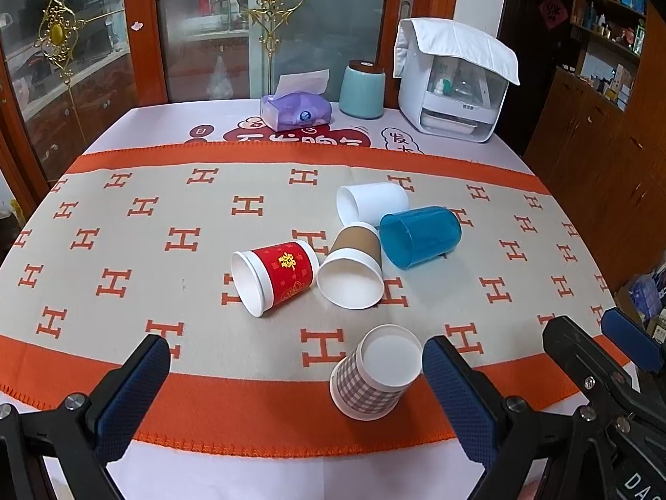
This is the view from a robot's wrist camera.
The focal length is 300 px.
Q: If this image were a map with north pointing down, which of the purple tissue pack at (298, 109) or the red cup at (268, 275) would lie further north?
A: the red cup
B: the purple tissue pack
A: A: the red cup
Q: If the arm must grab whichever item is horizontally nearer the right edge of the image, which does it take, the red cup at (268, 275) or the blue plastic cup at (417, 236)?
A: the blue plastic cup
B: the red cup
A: A: the blue plastic cup
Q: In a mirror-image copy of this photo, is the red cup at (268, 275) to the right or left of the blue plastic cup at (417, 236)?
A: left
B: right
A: B: right
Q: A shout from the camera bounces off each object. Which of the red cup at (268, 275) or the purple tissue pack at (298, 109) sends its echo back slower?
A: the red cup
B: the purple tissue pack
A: B: the purple tissue pack
